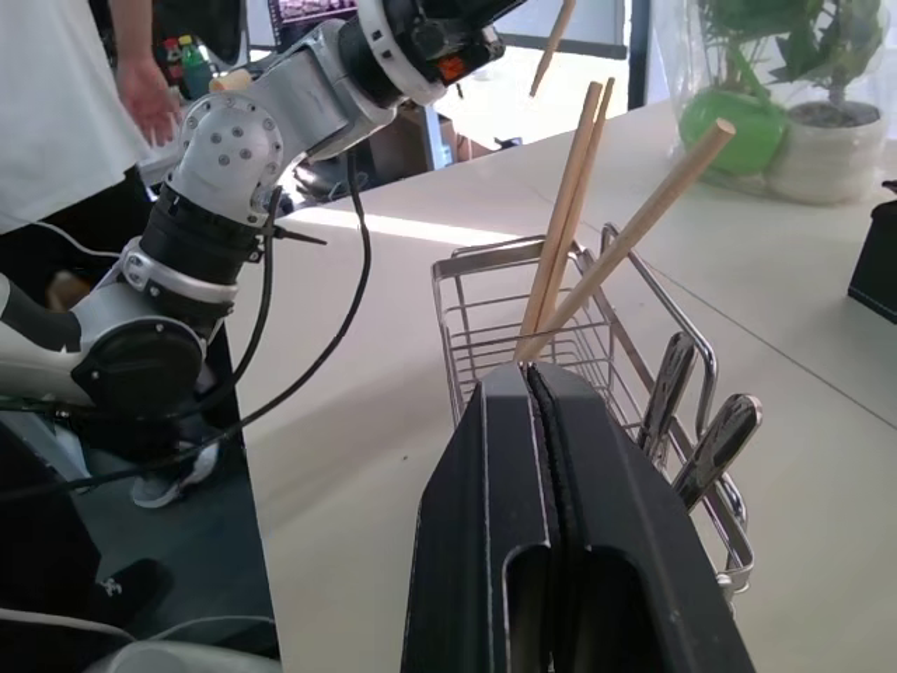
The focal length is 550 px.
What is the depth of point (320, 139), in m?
0.296
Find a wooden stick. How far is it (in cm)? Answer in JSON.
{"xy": [586, 119], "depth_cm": 28.7}
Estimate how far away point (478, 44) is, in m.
0.272
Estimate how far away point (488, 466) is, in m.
0.065
